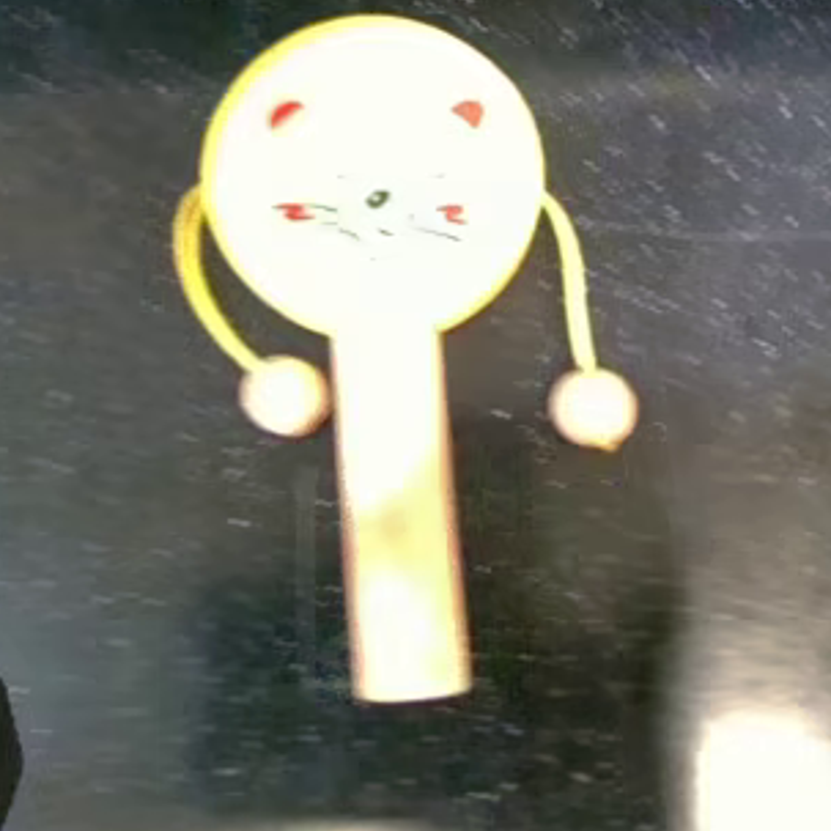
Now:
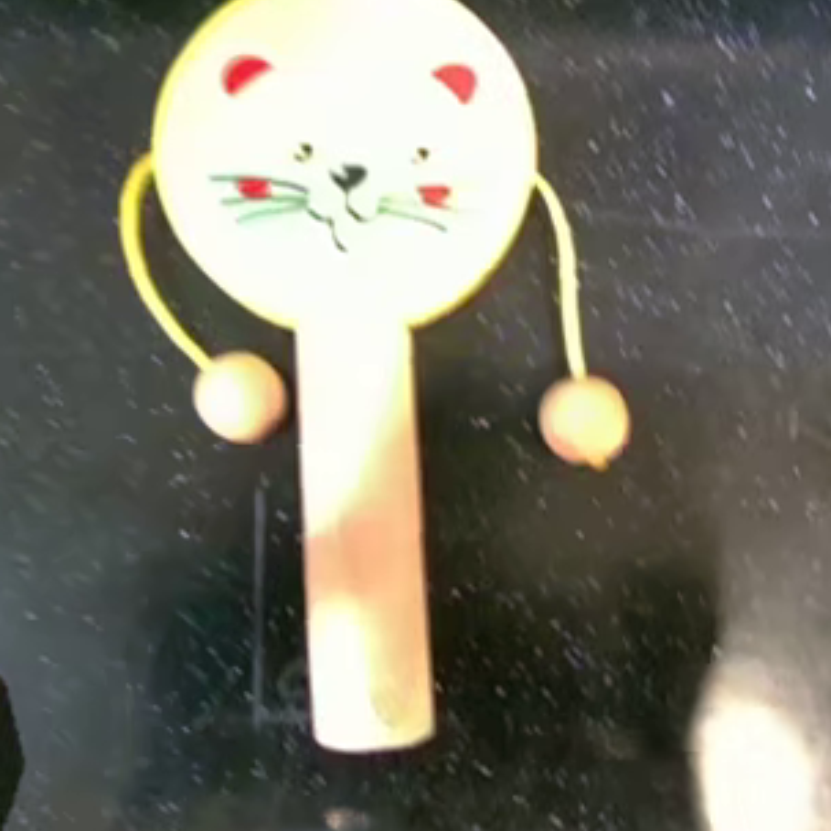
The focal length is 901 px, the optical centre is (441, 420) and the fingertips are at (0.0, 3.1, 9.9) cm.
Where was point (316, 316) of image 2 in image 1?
[352, 322]
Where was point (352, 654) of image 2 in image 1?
[392, 617]
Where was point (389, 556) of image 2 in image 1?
[422, 531]
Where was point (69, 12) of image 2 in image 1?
[130, 68]
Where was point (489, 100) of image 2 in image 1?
[498, 129]
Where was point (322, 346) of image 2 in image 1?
[357, 349]
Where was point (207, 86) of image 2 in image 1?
[250, 124]
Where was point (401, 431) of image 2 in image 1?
[431, 421]
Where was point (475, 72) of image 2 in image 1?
[486, 106]
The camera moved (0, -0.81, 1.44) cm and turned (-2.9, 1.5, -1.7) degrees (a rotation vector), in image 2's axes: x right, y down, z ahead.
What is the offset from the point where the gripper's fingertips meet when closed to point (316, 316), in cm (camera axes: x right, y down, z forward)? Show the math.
Match in image 1: (352, 322)
Lens distortion: small
Corrected for the turn = (352, 322) rotated by (2.9, -1.5, 1.7) degrees = (331, 272)
Disparity in y = 272 - 316 = -44 px
Pixels from centre = 272 - 420 = -148 px
Depth = (focal length · move down - pixels from centre · move ahead) / disparity = (901 · (-0.81) - (-148) · 1.44) / (-44) = (-729.81 - (-213.12)) / (-44) = -516.69 / (-44) = 11.7 cm
Right of the camera = (x - centre x) · depth / focal length = (316 - 441) · 11.7 / 901 = -1.6 cm
Down from the camera = (y - centre y) · depth / focal length = (316 - 420) · 11.7 / 901 = -1.4 cm
From the fingertips = (right, down, depth) - fingertips = (-1.6, -1.4, 11.7) - (0.0, 3.1, 9.9) = (-1.6, -4.5, 1.8) cm
Would closing now pinch that exact spot? no
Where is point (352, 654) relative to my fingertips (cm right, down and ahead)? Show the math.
Match in image 1: (392, 617)
Lens distortion: small
Corrected for the turn = (392, 617) rotated by (2.9, -1.5, 1.7) degrees = (364, 568)
Disparity in y = 568 - 654 = -86 px
Pixels from centre = 568 - 420 = 148 px
Depth = (focal length · move down - pixels from centre · move ahead) / disparity = (901 · (-0.81) - 148 · 1.44) / (-86) = (-729.81 - 213.12) / (-86) = -942.93 / (-86) = 11.0 cm
Right of the camera = (x - centre x) · depth / focal length = (352 - 441) · 11.0 / 901 = -1.1 cm
Down from the camera = (y - centre y) · depth / focal length = (654 - 420) · 11.0 / 901 = 2.9 cm
From the fingertips = (right, down, depth) - fingertips = (-1.1, 2.9, 11.0) - (0.0, 3.1, 9.9) = (-1.1, -0.2, 1.1) cm
Would closing now pinch that exact spot? maybe
